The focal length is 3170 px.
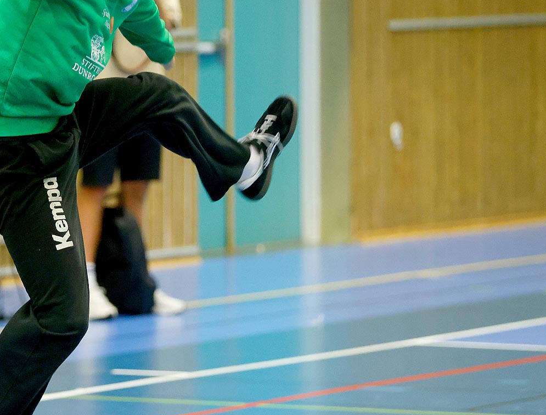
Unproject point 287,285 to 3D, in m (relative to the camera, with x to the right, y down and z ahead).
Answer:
(0.09, 0.47, 19.23)

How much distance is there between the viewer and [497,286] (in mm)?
18659

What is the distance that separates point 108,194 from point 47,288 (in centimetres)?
1053

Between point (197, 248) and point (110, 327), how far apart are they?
5.81 metres

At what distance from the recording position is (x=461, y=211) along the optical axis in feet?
82.6

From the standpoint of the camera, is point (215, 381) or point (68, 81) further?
point (215, 381)

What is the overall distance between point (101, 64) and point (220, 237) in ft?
46.1

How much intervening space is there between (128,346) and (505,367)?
2182mm

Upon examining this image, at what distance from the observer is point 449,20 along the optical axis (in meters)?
24.6

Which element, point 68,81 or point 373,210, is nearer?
point 68,81

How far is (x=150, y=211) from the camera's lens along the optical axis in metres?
21.2

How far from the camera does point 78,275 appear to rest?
8.36 metres

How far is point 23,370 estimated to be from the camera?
8247mm

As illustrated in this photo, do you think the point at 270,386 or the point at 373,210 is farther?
the point at 373,210

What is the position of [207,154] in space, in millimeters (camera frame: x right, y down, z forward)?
(-194, -157, 9334)

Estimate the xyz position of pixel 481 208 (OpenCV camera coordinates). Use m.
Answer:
(1.67, 0.01, 25.43)

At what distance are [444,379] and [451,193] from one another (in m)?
11.9

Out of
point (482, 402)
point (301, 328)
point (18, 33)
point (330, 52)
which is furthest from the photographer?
point (330, 52)

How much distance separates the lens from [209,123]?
9341 millimetres

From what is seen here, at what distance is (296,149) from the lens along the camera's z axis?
23.8 meters

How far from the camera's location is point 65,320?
822 cm

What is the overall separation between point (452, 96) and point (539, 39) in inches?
57.1

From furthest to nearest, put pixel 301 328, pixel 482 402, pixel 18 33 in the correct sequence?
pixel 301 328, pixel 482 402, pixel 18 33
